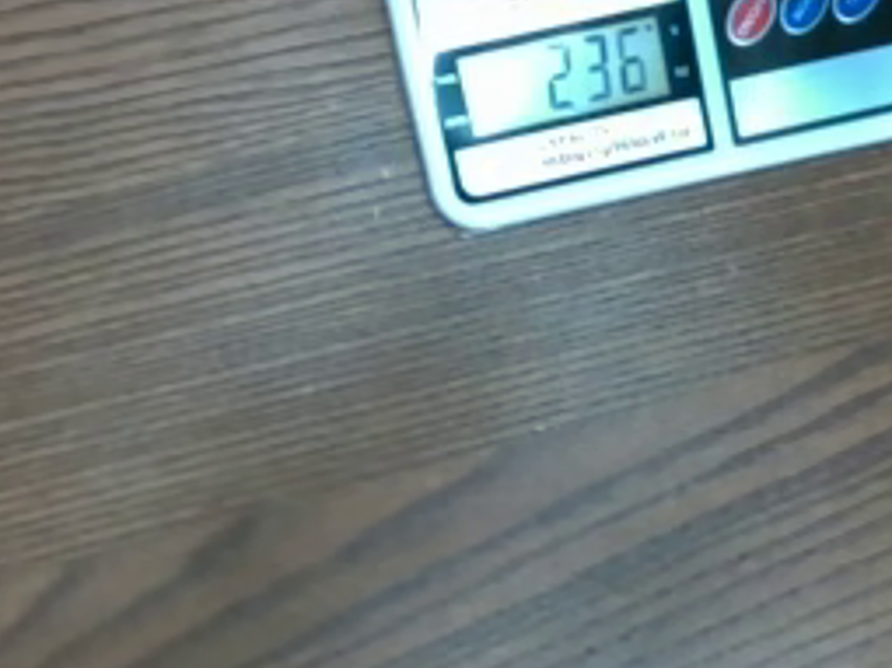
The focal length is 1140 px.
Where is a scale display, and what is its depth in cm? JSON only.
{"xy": [596, 71], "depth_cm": 29.2}
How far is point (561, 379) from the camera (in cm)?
31.5
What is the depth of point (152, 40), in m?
0.297
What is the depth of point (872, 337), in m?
0.322
